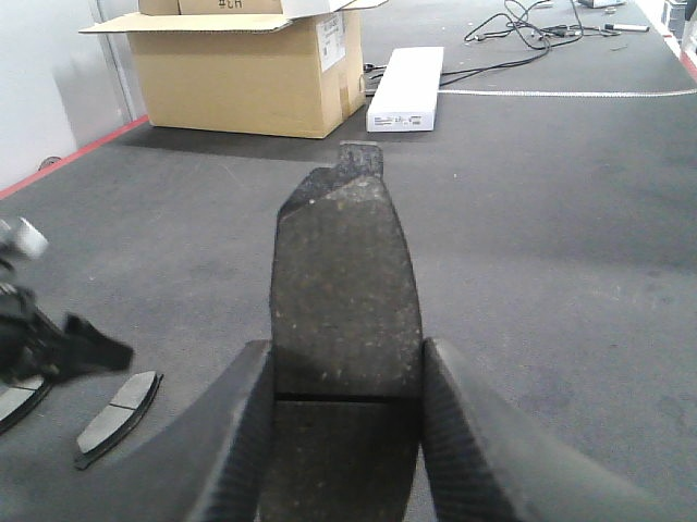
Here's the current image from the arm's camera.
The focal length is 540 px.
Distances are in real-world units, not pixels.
Query: What is the direct line distance between pixel <99, 339> and pixel <247, 400>? No need to be exact.
Result: 40 centimetres
Query: In terms of distance to the camera, which is greater: pixel <572, 264> or pixel <99, 339>?
Result: Pixel <572, 264>
Query: How much farther than pixel <112, 287> is pixel <355, 107> from the camera? No need to be exact.
Result: 55 centimetres
